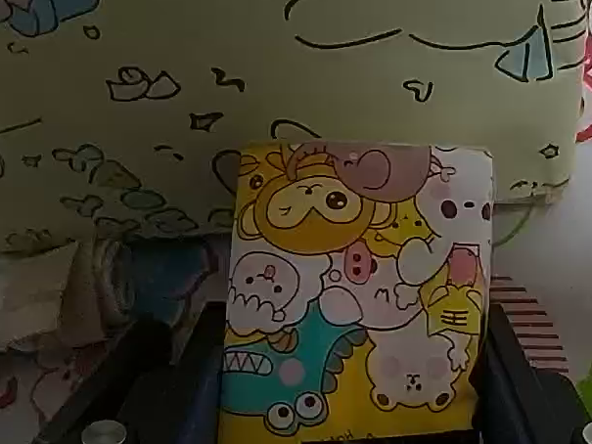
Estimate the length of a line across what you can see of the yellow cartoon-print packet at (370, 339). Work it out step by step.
Actual size ~ 4.4 cm
Edge pixels: (225, 327), (479, 349)
Size in pixels = sqrt((479 - 225)**2 + (349 - 327)**2) = 255 px
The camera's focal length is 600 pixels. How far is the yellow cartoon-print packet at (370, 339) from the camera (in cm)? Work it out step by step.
Distance from the camera = focal length * actual size / size in pixels = 600 * 4.4 / 255 = 10.4 cm
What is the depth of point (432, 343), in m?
0.099
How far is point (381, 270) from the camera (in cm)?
10.5
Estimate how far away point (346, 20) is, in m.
0.102
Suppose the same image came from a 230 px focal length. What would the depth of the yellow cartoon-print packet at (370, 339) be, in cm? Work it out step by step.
Distance from the camera = focal length * actual size / size in pixels = 230 * 4.4 / 255 = 4.0 cm
